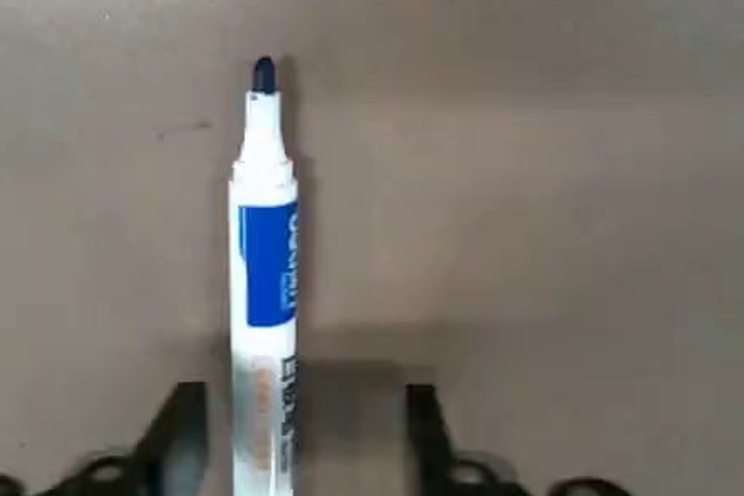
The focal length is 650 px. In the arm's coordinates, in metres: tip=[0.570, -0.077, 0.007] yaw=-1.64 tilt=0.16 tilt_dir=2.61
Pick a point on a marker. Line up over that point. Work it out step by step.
Marker: at (267, 330)
Where the gripper would land: (311, 394)
Gap right in the image ≈ -0.008 m
Gap up in the image ≈ 0.026 m
Image right, in the arm's axes = (cos(yaw), sin(yaw)) = (cos(-1.64), sin(-1.64)) = (-0.069, -0.998)
Image up, in the arm's axes = (-sin(yaw), cos(yaw)) = (0.998, -0.069)
Move = gap right * image right + gap up * image up = -0.008 * (-0.069, -0.998) + 0.026 * (0.998, -0.069) = (0.026, 0.006) m
Goal = tip + move = (0.570, -0.077) + (0.026, 0.006) = (0.596, -0.071) m
Distance to move = sqrt(0.026^2 + 0.006^2) = 0.027 m
Lined up before moving (within 0.02 m)? 0.027 >= 0.02, so no
